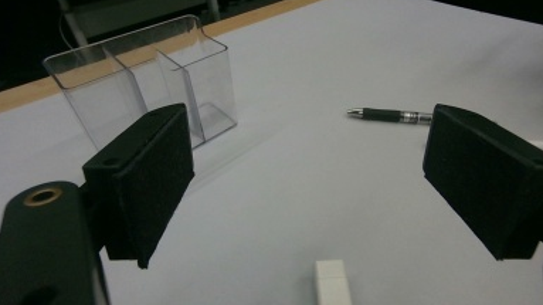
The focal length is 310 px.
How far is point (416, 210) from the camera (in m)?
0.240
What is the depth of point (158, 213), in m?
0.082
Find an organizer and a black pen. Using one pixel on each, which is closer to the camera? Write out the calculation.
Organizer: pixel (155, 67), depth: about 24.0 cm
Black pen: pixel (394, 117), depth: about 31.6 cm
Comparison: 24.0 < 31.6
Closer: organizer
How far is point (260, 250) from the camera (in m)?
0.218
